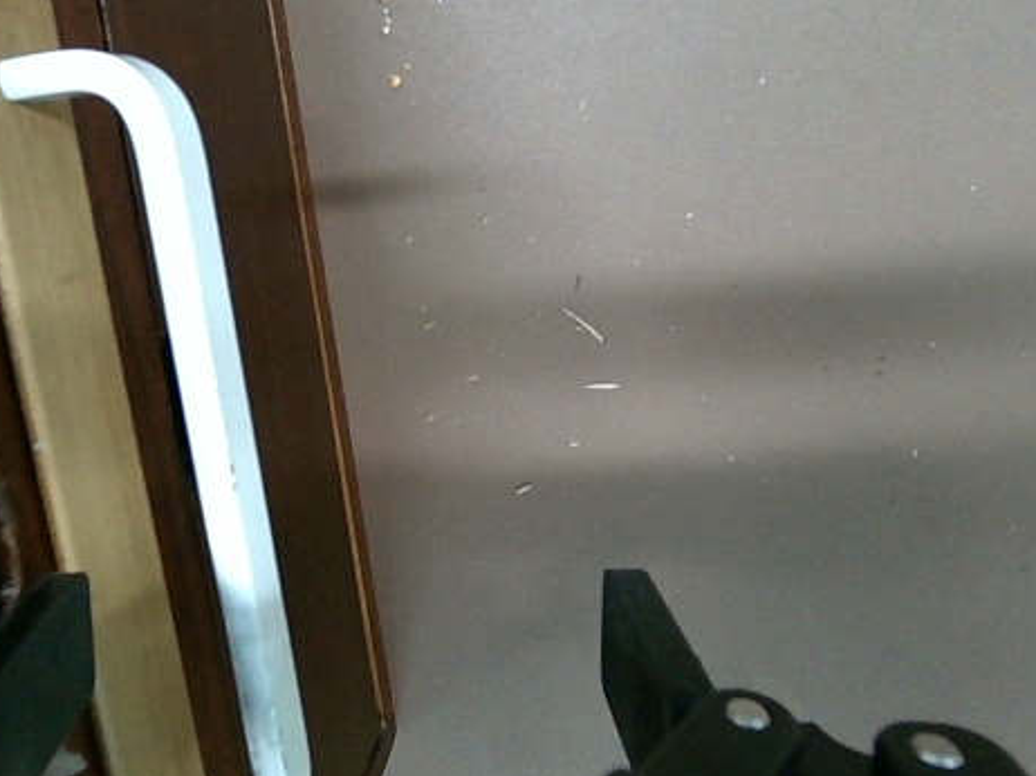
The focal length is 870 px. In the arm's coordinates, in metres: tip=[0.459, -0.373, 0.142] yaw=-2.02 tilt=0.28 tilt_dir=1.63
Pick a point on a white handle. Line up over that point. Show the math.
White handle: pixel (144, 97)
Where the gripper would land: (477, 362)
Offset right in the image ≈ -0.035 m
Offset up in the image ≈ 0.094 m
Image right, in the arm's axes = (cos(yaw), sin(yaw)) = (cos(-2.02), sin(-2.02)) = (-0.434, -0.901)
Image up, in the arm's axes = (-sin(yaw), cos(yaw)) = (0.901, -0.434)
Move = offset right × image right + offset up × image up = -0.035 × (-0.434, -0.901) + 0.094 × (0.901, -0.434) = (0.100, -0.009) m
Target = tip + move = (0.459, -0.373) + (0.100, -0.009) = (0.559, -0.382) m
Length of the move = √(0.100² + (-0.009)²) = 0.100 m
Already lined up (within 0.02 m)? 0.100 ≥ 0.02, so no
